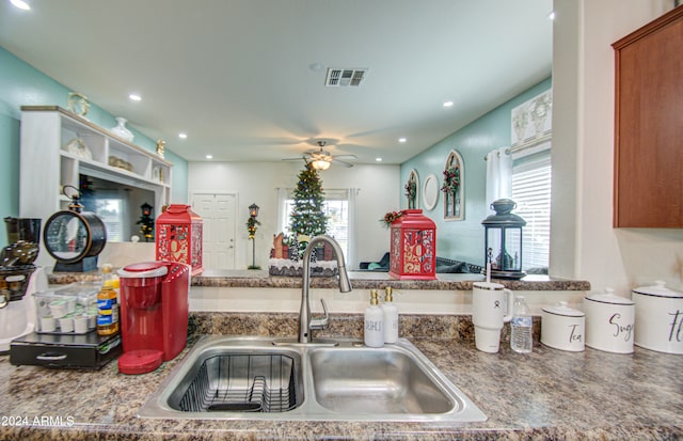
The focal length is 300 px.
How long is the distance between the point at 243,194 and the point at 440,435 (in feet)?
20.6

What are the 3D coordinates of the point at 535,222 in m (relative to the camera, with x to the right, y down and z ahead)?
(1.76, 0.02, 2.76)

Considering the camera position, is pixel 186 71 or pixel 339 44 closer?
pixel 339 44

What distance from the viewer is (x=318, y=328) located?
3.56ft

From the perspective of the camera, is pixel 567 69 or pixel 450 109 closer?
pixel 567 69

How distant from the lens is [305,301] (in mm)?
1050

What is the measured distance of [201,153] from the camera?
5.64m

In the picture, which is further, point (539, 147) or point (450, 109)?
point (450, 109)

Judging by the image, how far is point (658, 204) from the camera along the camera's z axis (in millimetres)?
1015

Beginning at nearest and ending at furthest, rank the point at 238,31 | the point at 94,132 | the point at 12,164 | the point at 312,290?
the point at 312,290 < the point at 238,31 < the point at 12,164 < the point at 94,132

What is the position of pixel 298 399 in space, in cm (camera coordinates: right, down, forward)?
(-11, 48, 81)

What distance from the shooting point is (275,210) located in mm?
6379

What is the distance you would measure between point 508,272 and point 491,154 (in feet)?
7.66

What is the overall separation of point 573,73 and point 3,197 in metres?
3.86

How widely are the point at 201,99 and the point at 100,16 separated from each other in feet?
4.17

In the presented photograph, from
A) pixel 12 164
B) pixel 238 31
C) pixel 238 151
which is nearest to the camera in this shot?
pixel 238 31

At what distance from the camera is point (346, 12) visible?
6.27 ft

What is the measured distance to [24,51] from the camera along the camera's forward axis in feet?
7.97

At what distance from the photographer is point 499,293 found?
1015 mm

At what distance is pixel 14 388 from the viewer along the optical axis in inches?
28.2

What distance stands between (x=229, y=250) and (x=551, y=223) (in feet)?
19.6

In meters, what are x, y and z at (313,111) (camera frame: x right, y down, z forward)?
(-0.33, -1.27, 3.55)

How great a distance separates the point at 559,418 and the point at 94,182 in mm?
3786
